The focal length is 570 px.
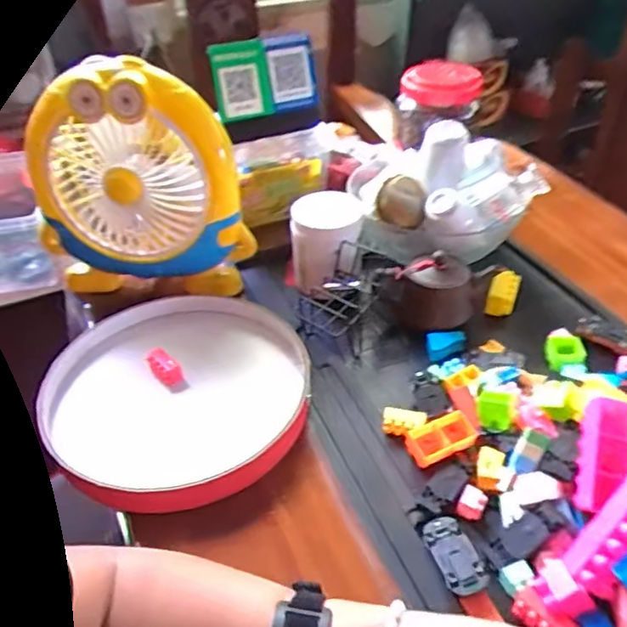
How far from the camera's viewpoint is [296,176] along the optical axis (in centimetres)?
79.4

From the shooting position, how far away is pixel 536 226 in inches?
31.32

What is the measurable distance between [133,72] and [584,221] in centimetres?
62.1

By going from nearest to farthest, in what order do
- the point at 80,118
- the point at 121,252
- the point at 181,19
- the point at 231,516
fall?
the point at 231,516 < the point at 80,118 < the point at 121,252 < the point at 181,19

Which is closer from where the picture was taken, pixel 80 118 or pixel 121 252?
pixel 80 118

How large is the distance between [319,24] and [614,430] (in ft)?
4.506

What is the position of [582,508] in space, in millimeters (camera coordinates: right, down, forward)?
(213, 154, 450)

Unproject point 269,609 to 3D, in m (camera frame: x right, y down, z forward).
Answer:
(-0.028, 0.192, 0.368)

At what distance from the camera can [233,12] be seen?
126.6 cm

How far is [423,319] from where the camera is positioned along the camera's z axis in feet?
2.118

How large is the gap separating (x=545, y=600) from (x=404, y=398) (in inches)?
8.77

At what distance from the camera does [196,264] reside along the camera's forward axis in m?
0.686

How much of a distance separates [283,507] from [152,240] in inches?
14.03

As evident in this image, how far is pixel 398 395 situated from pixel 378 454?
68 mm

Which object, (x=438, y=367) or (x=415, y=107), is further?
(x=415, y=107)

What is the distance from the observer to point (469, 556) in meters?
0.458

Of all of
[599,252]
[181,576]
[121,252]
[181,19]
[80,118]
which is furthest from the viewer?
[181,19]

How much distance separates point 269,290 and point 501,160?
352mm

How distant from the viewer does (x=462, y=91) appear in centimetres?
83.7

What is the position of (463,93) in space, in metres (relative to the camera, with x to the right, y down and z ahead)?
(0.221, -0.325, 0.838)

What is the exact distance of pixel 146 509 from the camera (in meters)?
0.481

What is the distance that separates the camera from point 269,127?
2.499 ft
